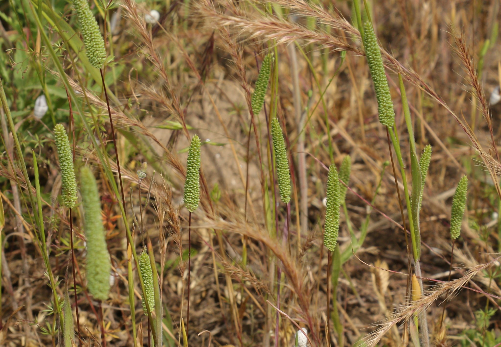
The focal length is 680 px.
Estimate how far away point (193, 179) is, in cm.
27.7
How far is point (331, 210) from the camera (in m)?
0.293
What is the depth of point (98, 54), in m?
0.265
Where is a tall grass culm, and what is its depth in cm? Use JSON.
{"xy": [67, 193], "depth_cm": 27.5}
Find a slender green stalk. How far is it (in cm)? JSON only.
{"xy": [97, 150], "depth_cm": 26.0}
